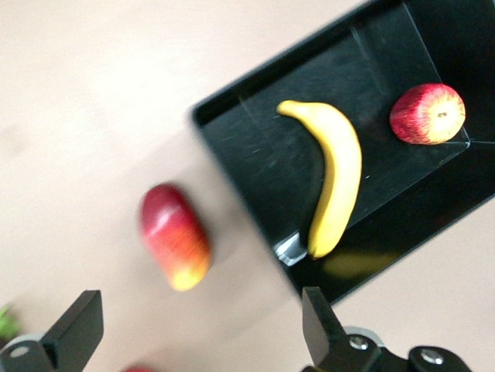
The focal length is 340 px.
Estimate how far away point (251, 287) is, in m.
0.433
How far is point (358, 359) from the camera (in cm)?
9.7
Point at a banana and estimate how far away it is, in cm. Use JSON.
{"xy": [331, 128], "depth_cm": 39.2}
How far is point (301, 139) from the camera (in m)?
0.422
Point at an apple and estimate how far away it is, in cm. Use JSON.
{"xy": [427, 116], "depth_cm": 37.6}
